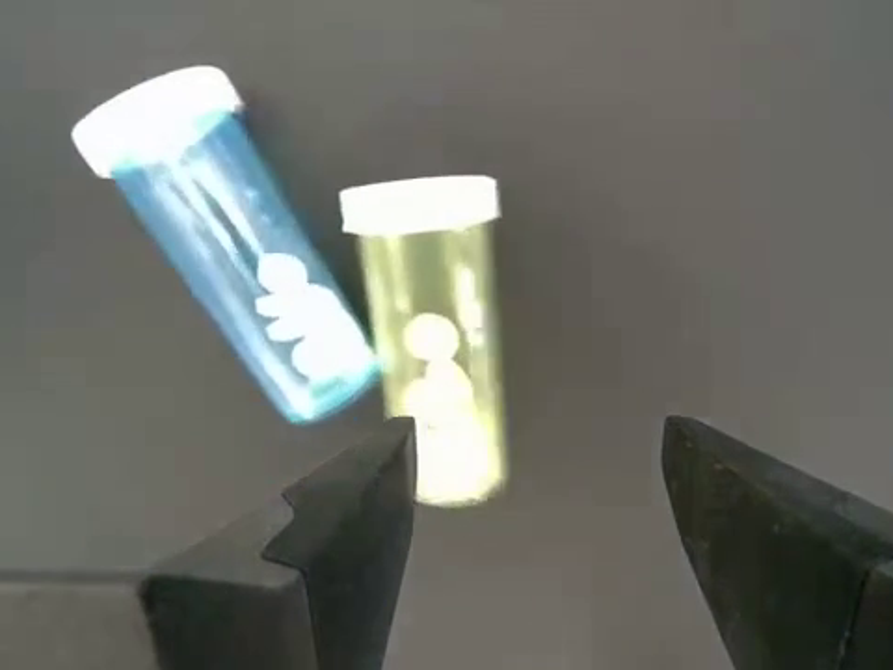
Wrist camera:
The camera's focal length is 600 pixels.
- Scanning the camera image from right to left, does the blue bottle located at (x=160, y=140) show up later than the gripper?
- yes
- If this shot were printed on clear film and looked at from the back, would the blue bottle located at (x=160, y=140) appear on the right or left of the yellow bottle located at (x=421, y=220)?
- right
